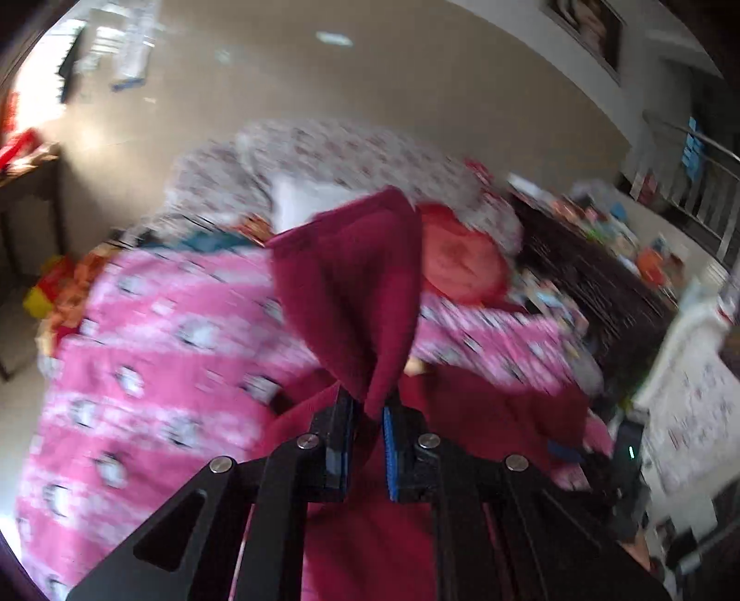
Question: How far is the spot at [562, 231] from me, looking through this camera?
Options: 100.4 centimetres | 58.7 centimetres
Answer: 100.4 centimetres

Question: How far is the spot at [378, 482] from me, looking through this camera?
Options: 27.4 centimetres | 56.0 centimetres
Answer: 27.4 centimetres

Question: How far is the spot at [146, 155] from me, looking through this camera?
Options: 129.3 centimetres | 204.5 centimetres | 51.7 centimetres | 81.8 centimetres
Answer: 81.8 centimetres

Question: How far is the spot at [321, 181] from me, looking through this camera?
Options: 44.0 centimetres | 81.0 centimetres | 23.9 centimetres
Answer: 81.0 centimetres

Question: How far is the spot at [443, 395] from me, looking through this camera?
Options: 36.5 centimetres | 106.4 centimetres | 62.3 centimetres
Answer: 36.5 centimetres

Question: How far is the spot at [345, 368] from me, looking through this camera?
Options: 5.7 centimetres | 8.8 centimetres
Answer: 8.8 centimetres

